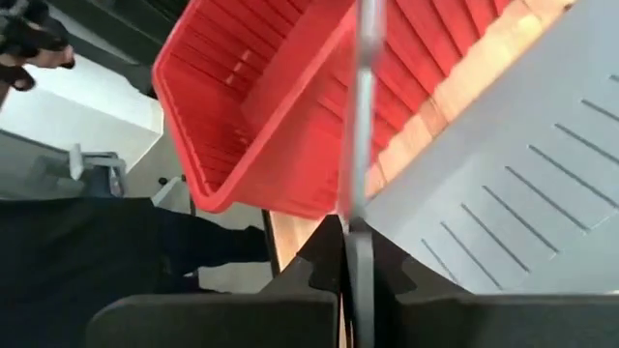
Please report the distance between the lens and the surface at <438, 154>.
1: 15.8 inches
2: 9.4 inches

1

Please report the distance between the lens and the surface at <387, 152>.
1: 8.8 inches
2: 4.4 inches
3: 17.9 inches

3

Please report the distance between the lens and the surface at <198, 98>.
1: 57.7 inches
2: 90.3 inches
3: 36.9 inches
4: 23.6 inches

4

Please report the distance between the lens and the surface at <244, 84>.
1: 6.4 inches
2: 26.9 inches
3: 3.1 inches
4: 13.1 inches

2

Please report the distance between the lens and the surface at <426, 210>.
1: 15.5 inches
2: 64.0 inches
3: 31.5 inches
4: 130.0 inches

1

Please report the distance between the lens and the surface at <434, 95>.
1: 16.9 inches
2: 10.4 inches

1

Give the depth of the surface at <391, 37> relative to the camera.
1: 13.2 inches
2: 23.5 inches

1

